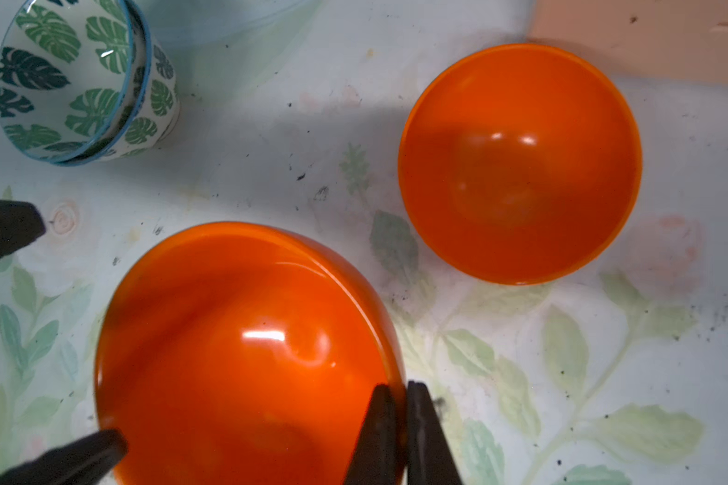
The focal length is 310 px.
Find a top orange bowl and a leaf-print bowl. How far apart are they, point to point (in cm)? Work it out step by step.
Top orange bowl: at (519, 160), depth ≈ 19.5 cm
Leaf-print bowl: at (65, 67), depth ≈ 24.7 cm
Difference across the image ≈ 34.7 cm
Depth difference = 24.7 - 19.5 = 5.2 cm
Straight-line distance = sqrt(difference across the image^2 + depth difference^2) = sqrt(34.7^2 + 5.2^2) = 35.1 cm
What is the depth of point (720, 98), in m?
0.191
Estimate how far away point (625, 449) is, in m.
0.179
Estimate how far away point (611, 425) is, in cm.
18.2
